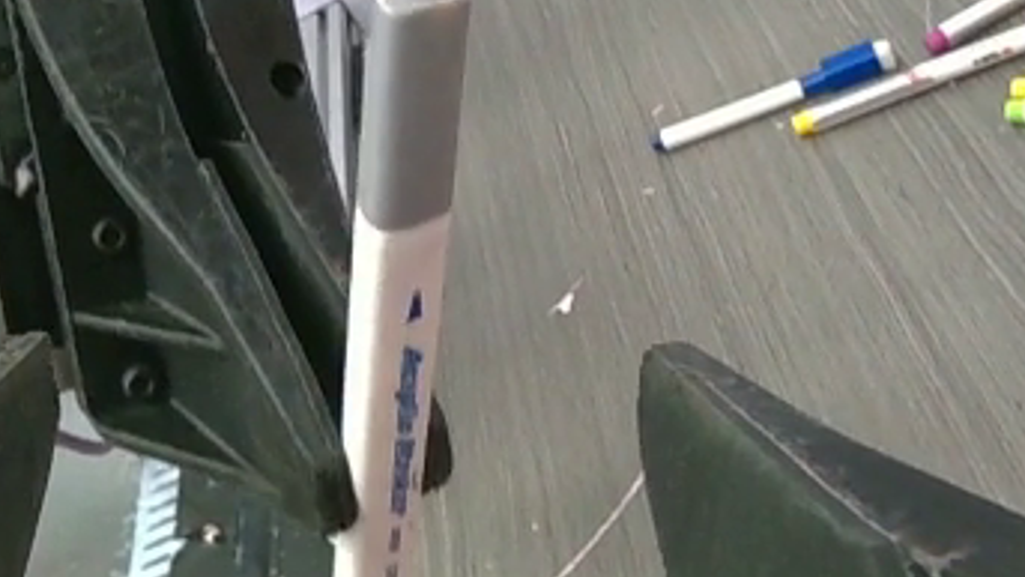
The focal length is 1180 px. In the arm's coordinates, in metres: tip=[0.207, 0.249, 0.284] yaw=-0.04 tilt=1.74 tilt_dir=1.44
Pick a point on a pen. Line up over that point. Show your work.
Pen: pixel (384, 390)
Spot straight below the gripper: below the image
Offset right in the image ≈ -0.002 m
Offset up in the image ≈ 0.007 m
Image right, in the arm's axes = (cos(yaw), sin(yaw)) = (cos(-0.04), sin(-0.04)) = (0.999, -0.040)
Image up, in the arm's axes = (-sin(yaw), cos(yaw)) = (0.040, 0.999)
Move = offset right × image right + offset up × image up = -0.002 × (0.999, -0.040) + 0.007 × (0.040, 0.999) = (-0.002, 0.007) m
New position = tip + move = (0.207, 0.249) + (-0.002, 0.007) = (0.205, 0.256) m
Length of the move = √((-0.002)² + 0.007²) = 0.007 m
Lined up before moving (within 0.02 m)? 0.007 < 0.02, so yes
